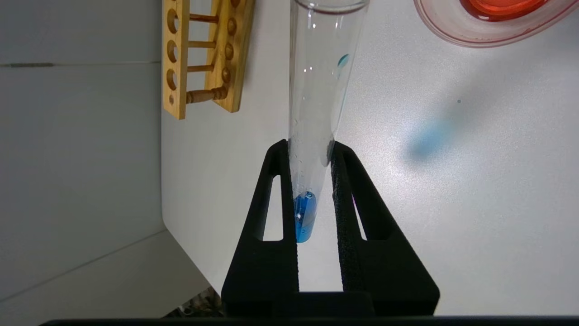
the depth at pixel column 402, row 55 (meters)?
0.229 m.
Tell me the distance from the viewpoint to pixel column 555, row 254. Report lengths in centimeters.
19.4 cm.
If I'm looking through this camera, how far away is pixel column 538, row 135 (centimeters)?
18.5 cm.
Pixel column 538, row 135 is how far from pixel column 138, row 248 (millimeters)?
762 mm.
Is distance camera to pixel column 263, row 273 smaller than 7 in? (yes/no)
Yes.
